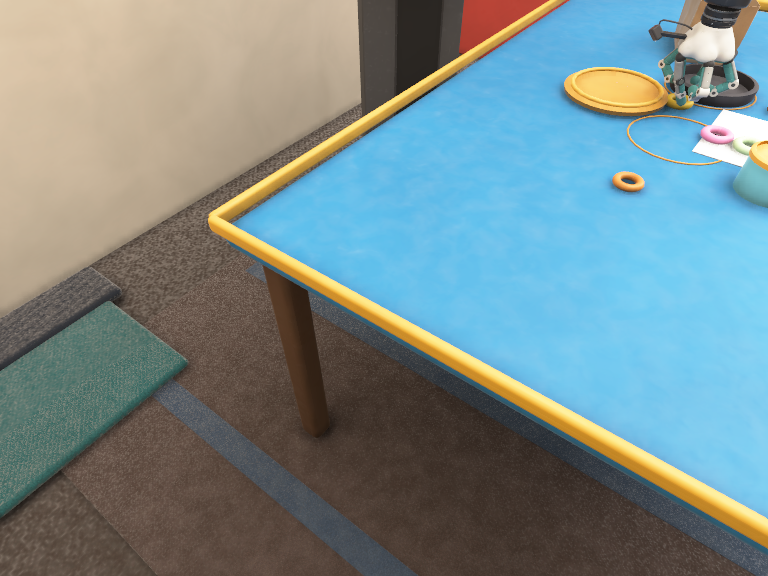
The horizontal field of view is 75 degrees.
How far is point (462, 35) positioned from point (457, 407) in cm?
250.3

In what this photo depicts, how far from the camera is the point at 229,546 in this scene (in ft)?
3.663

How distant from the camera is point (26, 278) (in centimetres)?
161.5

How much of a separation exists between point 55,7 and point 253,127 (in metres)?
0.832

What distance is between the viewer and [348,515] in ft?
3.810

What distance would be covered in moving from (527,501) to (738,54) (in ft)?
4.134

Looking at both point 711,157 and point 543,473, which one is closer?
point 711,157

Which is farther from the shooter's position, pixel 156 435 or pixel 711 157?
pixel 156 435

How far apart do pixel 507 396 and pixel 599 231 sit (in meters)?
0.368

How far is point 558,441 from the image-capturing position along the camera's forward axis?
128.3 centimetres

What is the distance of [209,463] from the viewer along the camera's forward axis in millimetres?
1252

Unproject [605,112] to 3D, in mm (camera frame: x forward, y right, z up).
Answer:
(1060, 472, 374)

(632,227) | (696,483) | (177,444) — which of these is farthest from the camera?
(177,444)

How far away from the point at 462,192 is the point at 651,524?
35.35 inches

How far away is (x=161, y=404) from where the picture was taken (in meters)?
1.370

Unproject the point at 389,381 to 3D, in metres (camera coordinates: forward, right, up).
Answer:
(1.417, 0.016, -0.266)

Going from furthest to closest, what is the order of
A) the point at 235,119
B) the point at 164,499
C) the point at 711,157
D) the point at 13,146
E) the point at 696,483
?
the point at 235,119 > the point at 13,146 > the point at 164,499 > the point at 711,157 > the point at 696,483

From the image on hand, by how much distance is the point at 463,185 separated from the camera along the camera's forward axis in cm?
88.8

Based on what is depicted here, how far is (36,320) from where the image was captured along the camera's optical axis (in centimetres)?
153.0

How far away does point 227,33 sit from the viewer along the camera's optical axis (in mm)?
1825

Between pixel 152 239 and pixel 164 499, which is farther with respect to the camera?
pixel 152 239

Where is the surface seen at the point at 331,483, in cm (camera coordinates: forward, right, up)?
(121.4, -12.8, -47.7)

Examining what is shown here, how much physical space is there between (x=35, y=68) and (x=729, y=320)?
1.735 meters
